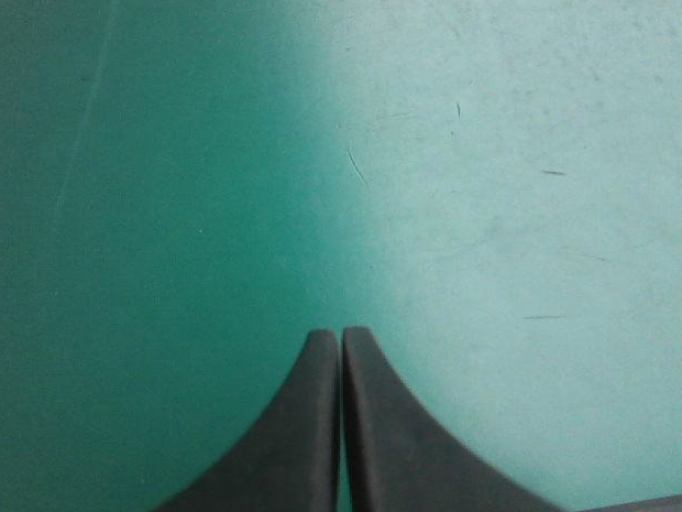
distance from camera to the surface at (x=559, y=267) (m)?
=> 0.210 m.
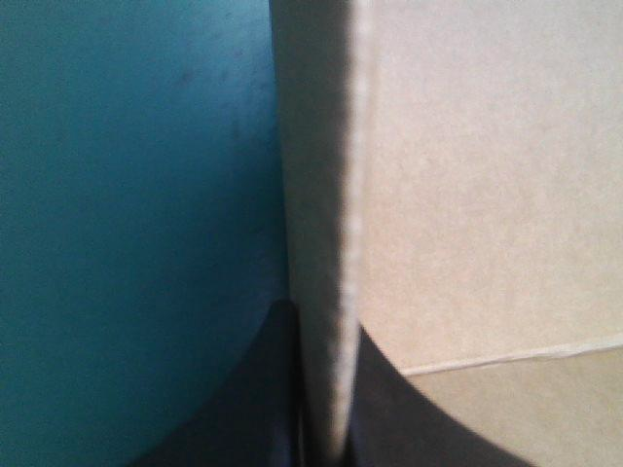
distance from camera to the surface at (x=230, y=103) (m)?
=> 0.208 m.
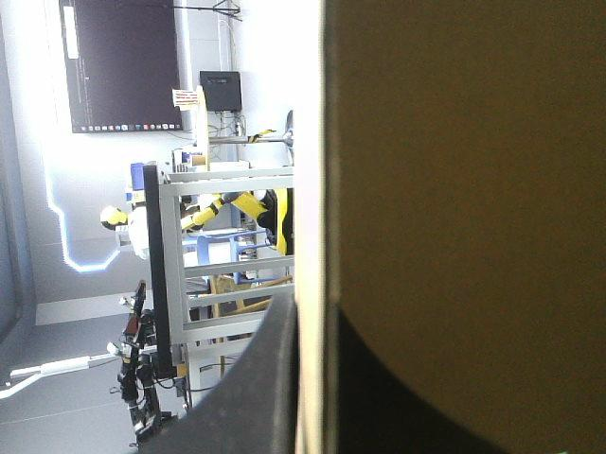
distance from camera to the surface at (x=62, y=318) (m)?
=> 5.845 m.
